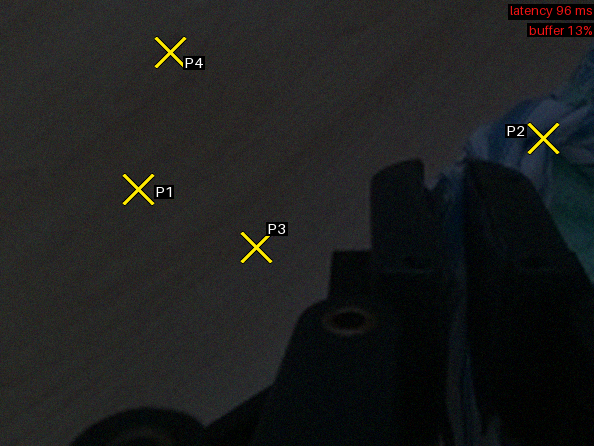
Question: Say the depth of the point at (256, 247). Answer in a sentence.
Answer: Along the camera's viewing axis, the point at (256, 247) is 22.1 cm out.

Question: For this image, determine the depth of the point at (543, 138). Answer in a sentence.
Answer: The point at (543, 138) has a depth from the camera of 9.5 cm.

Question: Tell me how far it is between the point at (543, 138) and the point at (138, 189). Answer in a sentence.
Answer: Going straight from the point at (543, 138) to the point at (138, 189) covers 16.8 cm.

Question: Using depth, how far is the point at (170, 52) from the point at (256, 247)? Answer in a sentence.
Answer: The distance of the point at (170, 52) from the point at (256, 247) is about 8.9 cm.

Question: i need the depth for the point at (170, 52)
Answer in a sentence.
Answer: In this image, the depth of the point at (170, 52) is roughly 25.8 cm.

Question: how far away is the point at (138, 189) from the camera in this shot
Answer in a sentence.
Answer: The distance from the camera to the point at (138, 189) is 23.6 cm.

